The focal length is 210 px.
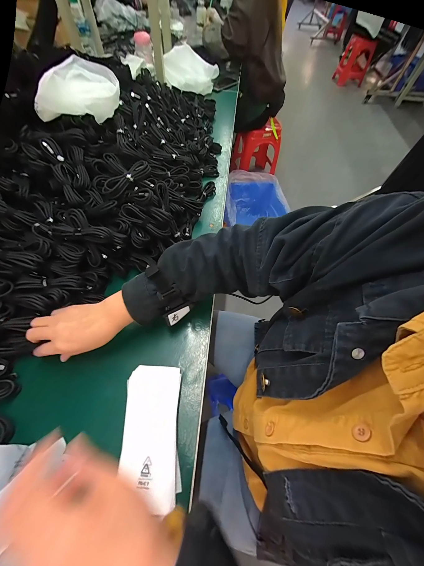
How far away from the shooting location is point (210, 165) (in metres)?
0.648

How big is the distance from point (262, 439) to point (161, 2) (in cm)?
129.7

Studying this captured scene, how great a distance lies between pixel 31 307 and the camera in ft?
1.176

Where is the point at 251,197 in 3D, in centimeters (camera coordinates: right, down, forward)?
(28.1, -61.1, 148.9)

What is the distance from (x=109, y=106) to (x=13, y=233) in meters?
0.345

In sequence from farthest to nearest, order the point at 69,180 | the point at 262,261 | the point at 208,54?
the point at 208,54, the point at 69,180, the point at 262,261

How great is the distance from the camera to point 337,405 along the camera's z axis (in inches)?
7.08

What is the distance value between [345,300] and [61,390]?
1.637 ft

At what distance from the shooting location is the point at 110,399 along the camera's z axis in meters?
0.442

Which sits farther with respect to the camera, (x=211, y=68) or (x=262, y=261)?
(x=211, y=68)

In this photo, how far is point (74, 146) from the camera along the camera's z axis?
457 millimetres

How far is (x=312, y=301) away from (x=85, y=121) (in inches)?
24.20

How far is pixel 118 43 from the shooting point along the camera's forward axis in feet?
3.867

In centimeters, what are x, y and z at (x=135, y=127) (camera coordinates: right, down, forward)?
(-20.3, -41.2, 54.8)

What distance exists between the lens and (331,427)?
16.9cm

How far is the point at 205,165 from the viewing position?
2.098 ft

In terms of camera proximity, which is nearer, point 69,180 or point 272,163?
point 69,180

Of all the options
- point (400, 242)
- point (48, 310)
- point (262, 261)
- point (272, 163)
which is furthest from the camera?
point (272, 163)

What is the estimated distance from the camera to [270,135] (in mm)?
1440

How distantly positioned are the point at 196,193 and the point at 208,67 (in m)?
0.684

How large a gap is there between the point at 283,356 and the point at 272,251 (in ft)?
0.400

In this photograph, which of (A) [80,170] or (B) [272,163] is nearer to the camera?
(A) [80,170]

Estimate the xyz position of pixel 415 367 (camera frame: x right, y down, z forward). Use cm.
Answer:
(11.6, 4.8, 11.7)
